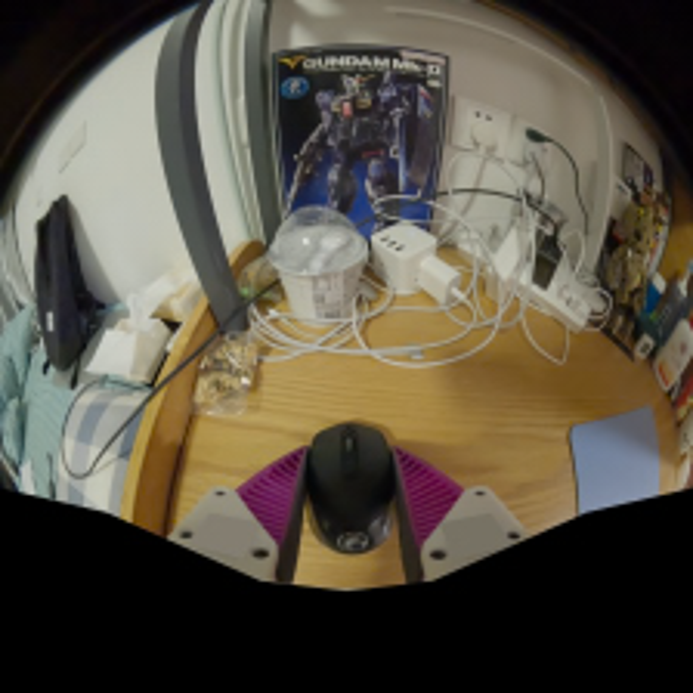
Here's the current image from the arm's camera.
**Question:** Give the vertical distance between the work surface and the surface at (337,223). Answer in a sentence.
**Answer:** The surface at (337,223) is 98 mm above the work surface.

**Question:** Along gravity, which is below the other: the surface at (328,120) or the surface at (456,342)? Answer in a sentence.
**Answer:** The one that's lower is the surface at (456,342).

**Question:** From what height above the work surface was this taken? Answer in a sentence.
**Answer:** The camera is 213 mm above the work surface.

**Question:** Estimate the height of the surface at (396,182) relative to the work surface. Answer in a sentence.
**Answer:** Measured up from the work surface, the surface at (396,182) is at 117 mm.

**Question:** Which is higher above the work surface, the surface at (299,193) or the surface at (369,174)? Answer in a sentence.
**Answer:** The one that's higher is the surface at (369,174).

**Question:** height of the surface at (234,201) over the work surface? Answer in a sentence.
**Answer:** The surface at (234,201) is 84 mm above the work surface.

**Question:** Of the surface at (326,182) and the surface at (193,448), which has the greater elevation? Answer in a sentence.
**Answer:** Of the surface at (326,182) and the surface at (193,448), the surface at (326,182) is higher.

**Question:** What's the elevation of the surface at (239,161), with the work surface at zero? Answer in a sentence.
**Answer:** Relative to the work surface, the height of the surface at (239,161) is 151 mm.

